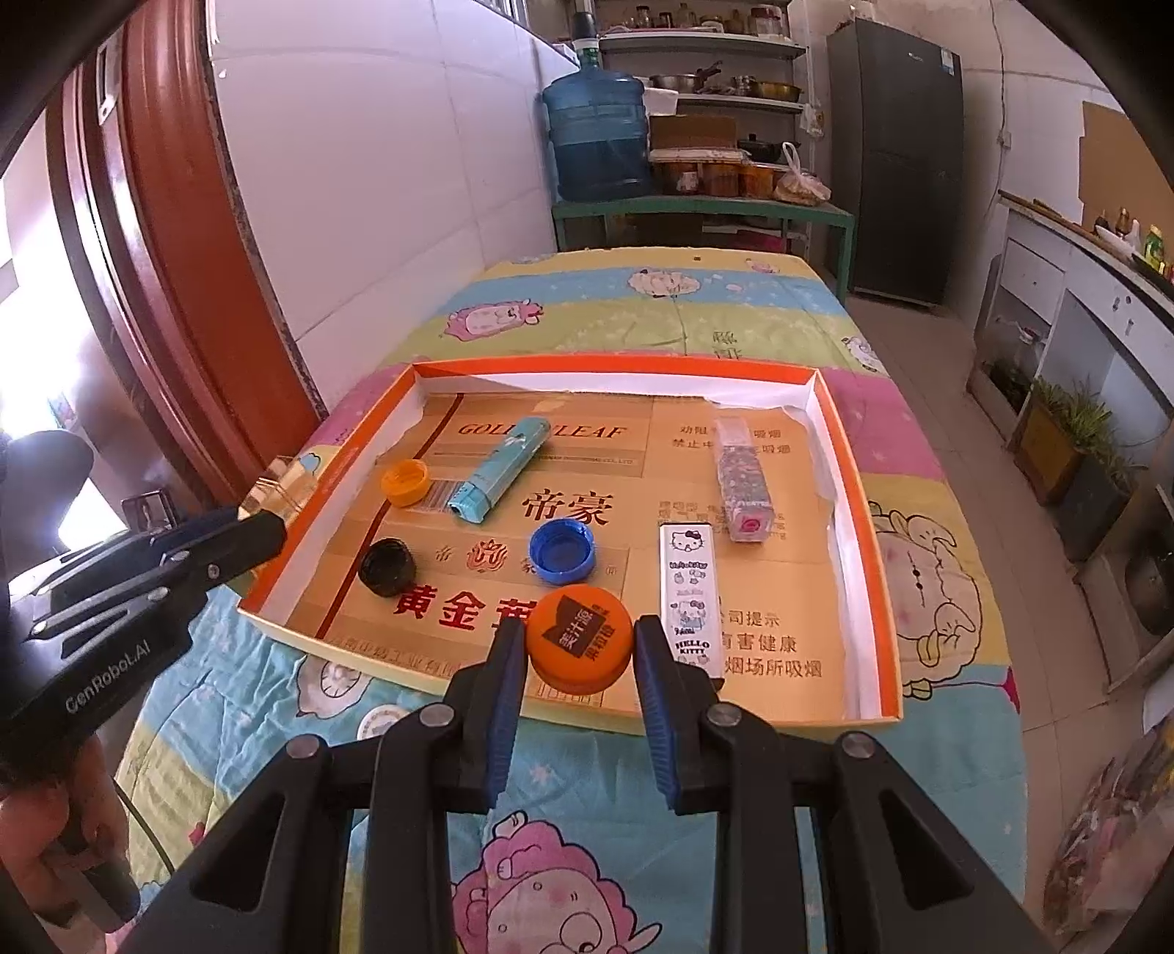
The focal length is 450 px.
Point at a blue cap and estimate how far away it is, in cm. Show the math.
Position in the image: (562, 551)
Endpoints: (529, 559), (595, 544)
Size in the image = sqrt((595 - 529)^2 + (559 - 544)^2) = 68 px
Real size ≈ 3.2 cm
Depth = focal length * real size / size in the image = 450 * 3.2 / 68 = 21.2 cm
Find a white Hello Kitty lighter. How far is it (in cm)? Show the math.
Position in the image: (690, 599)
Endpoints: (660, 605), (720, 600)
Size in the image = sqrt((720 - 660)^2 + (605 - 600)^2) = 60 px
Real size ≈ 2.5 cm
Depth = focal length * real size / size in the image = 450 * 2.5 / 60 = 18.8 cm
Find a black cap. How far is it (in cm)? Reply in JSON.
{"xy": [387, 567], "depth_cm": 21.5}
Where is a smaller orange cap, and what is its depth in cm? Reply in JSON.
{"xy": [406, 481], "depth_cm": 26.4}
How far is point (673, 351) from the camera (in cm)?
35.4
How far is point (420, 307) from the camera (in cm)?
50.3
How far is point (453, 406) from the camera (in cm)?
33.1
